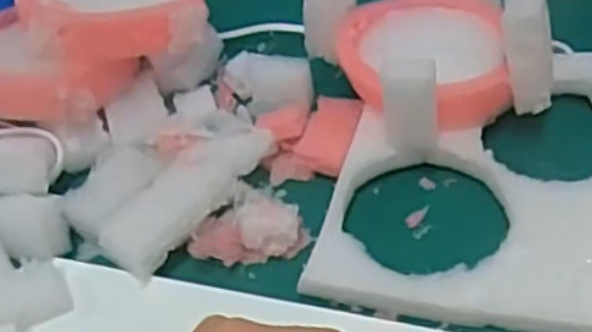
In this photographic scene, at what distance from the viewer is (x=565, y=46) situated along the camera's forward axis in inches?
19.44

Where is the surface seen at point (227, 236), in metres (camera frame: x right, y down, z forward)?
(-0.034, 0.035, 0.432)

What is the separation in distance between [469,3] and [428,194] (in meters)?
0.122

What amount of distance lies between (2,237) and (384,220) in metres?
0.186

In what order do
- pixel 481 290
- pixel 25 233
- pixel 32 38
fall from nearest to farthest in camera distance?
pixel 481 290
pixel 25 233
pixel 32 38

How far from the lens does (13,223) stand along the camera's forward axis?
16.96 inches

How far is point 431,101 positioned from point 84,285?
191 millimetres

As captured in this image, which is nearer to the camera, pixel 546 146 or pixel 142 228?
pixel 142 228

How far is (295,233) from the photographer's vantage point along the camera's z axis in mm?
430

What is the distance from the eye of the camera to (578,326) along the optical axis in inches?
14.35

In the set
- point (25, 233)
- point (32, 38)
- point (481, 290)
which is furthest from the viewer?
point (32, 38)

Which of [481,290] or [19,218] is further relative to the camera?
[19,218]

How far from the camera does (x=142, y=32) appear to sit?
1.579ft

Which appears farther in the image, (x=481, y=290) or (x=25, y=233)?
(x=25, y=233)

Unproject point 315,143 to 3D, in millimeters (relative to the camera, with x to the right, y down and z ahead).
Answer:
(11, -12, 473)

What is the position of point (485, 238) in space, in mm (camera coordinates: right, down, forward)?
(93, 36, 423)

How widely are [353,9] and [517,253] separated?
0.578 ft

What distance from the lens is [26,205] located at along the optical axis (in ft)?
1.429

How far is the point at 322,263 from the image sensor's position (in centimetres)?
40.1

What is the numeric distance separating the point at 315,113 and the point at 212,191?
3.46 inches

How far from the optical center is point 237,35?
56.2cm

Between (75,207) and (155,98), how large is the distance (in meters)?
0.089

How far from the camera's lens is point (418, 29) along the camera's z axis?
480 millimetres
